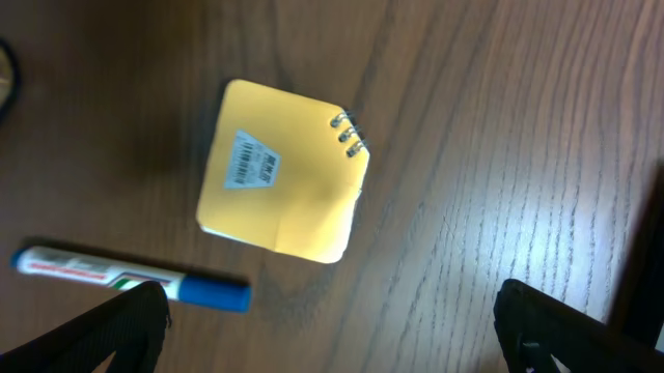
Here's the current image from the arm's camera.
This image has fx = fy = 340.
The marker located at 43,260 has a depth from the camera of 18.9 centimeters.
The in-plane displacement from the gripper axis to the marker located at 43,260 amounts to 16.2 centimeters to the left and 4.6 centimeters down.
